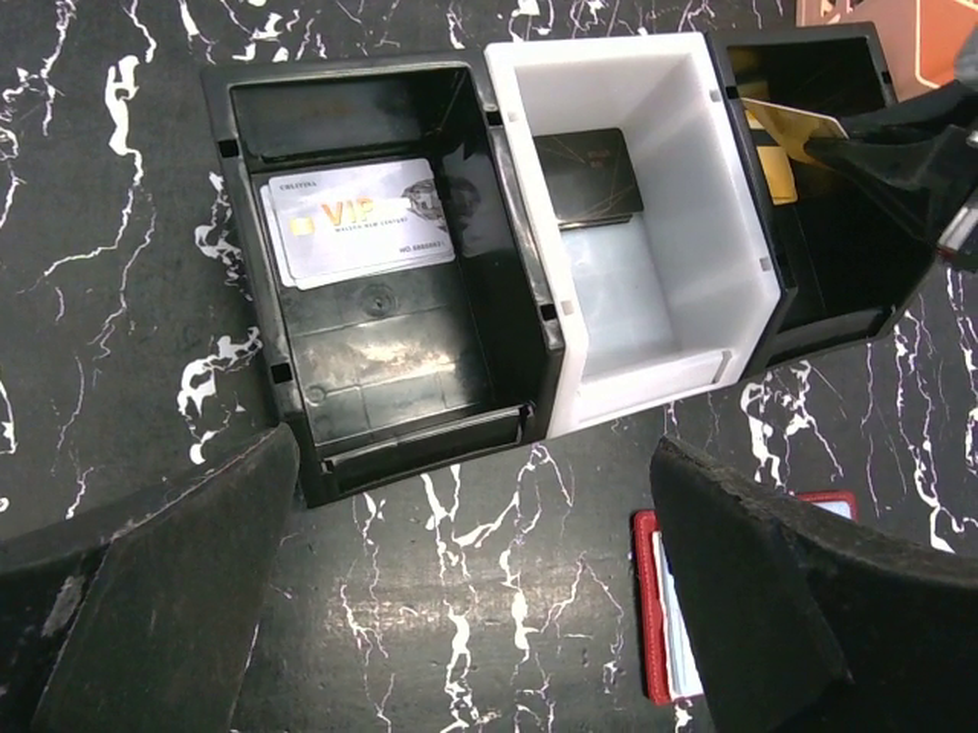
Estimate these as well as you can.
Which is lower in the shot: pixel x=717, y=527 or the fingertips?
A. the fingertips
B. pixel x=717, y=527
B
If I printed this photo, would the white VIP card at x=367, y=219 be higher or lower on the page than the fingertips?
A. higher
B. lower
A
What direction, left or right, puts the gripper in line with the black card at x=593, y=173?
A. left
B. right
B
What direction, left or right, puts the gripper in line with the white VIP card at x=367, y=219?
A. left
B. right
A
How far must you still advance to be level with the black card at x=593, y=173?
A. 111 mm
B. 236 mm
B
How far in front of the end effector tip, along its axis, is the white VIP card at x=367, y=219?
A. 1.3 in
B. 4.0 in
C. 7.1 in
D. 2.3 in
C
